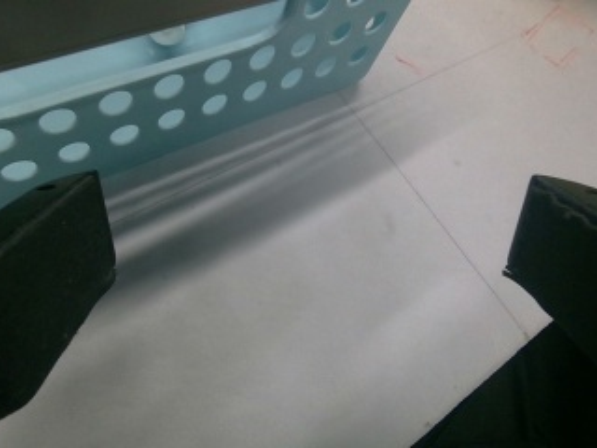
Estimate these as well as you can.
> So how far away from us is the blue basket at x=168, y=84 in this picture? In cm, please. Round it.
11 cm from the camera.
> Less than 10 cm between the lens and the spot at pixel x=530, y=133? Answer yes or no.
no
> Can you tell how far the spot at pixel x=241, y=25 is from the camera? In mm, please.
Approximately 172 mm.
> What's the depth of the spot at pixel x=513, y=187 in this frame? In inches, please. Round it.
7 in from the camera.
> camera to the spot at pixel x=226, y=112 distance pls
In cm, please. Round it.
It's about 14 cm away.
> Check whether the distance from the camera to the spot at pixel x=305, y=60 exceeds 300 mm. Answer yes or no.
no
